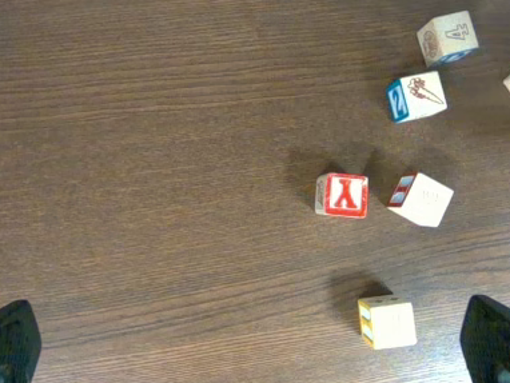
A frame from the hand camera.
<question>in the photo, which way should the gripper shift sideways to get in line with the red-faced cube near (342, 188)?</question>
<answer>right</answer>
<question>If the robot picked up the pale block near (387, 320), which way would it have to carry it in the image to reach the red-faced cube near (342, 188), down or up?</question>
<answer>up</answer>
<question>left or right: the pale block near (387, 320) position relative to gripper in the image?</question>
<answer>right</answer>
